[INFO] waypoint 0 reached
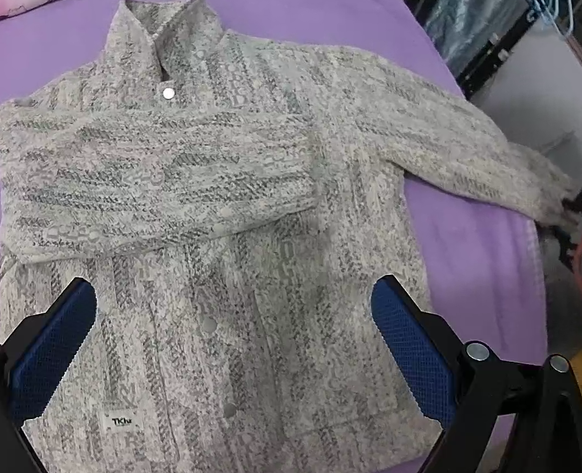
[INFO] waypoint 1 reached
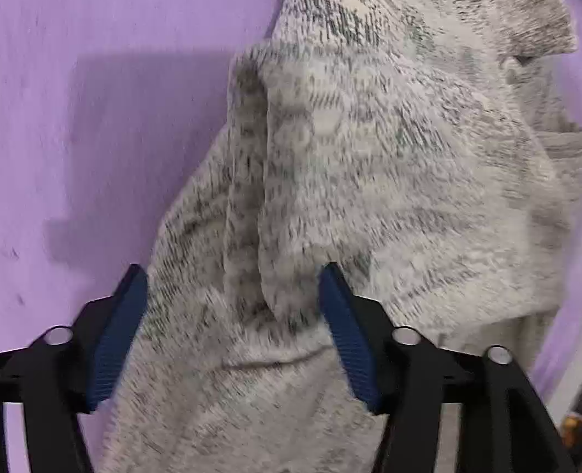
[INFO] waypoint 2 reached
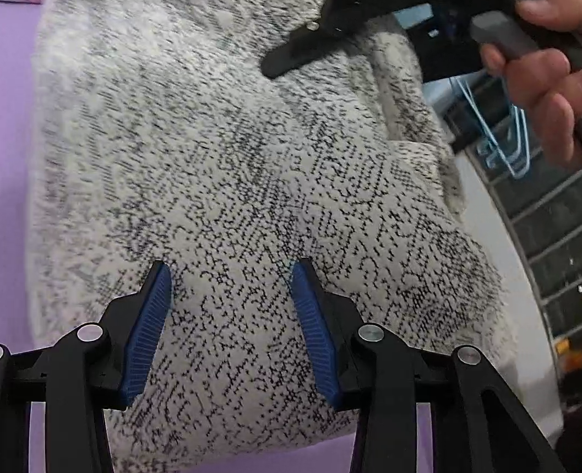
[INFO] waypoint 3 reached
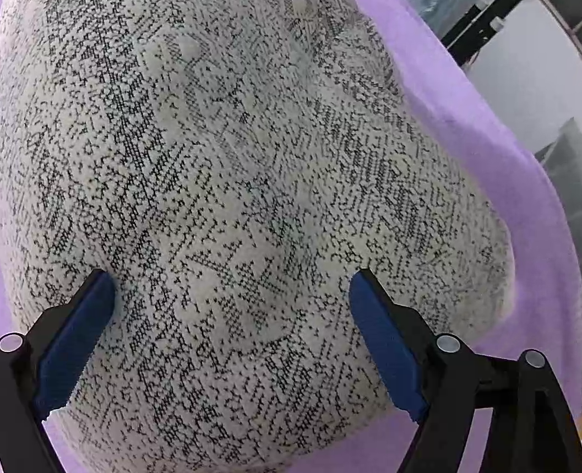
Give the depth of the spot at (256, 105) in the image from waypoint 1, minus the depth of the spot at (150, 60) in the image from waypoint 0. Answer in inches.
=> -11.2
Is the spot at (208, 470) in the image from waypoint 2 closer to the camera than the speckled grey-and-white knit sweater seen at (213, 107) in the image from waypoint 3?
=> No.
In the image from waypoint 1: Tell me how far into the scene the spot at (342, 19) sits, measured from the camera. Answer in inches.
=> 5.4
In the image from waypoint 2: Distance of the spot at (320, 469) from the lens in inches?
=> 11.9
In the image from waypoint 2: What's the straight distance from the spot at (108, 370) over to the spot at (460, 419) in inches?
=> 2.9
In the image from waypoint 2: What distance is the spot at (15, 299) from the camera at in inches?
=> 8.2
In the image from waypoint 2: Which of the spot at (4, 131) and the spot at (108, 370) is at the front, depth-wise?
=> spot at (108, 370)
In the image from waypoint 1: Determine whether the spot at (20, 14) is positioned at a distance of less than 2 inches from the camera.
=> No.
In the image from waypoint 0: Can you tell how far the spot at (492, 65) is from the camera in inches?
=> 23.7
